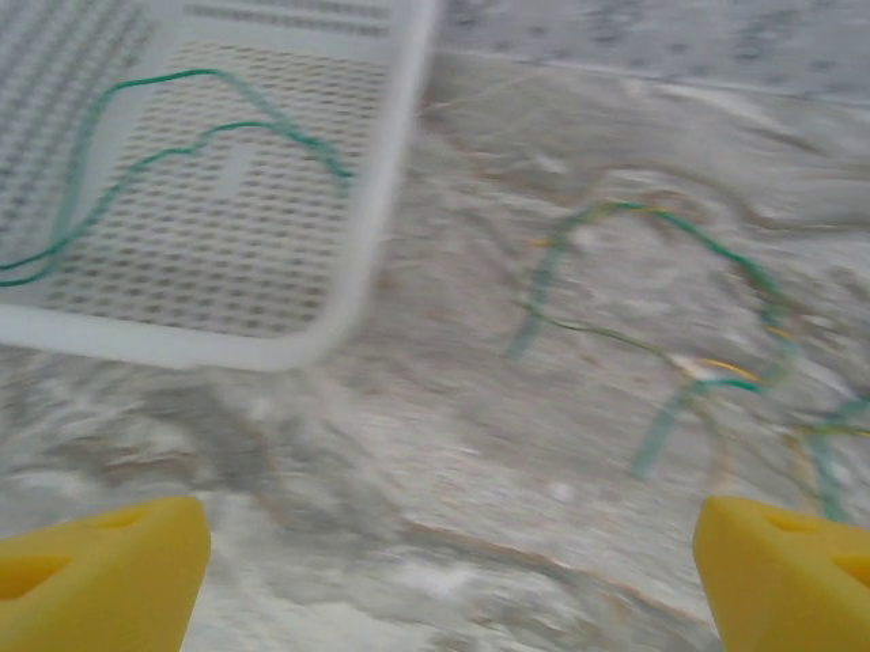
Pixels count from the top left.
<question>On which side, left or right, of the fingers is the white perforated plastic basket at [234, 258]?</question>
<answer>Left.</answer>
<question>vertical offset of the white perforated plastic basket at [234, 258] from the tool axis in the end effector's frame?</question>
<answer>Down by 3.7 centimeters.</answer>
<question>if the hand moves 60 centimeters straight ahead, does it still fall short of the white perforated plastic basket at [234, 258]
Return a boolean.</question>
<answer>False</answer>
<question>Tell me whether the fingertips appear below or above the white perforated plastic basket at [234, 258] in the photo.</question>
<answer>Below.</answer>
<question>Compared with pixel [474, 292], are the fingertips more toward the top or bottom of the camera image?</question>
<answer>Bottom.</answer>
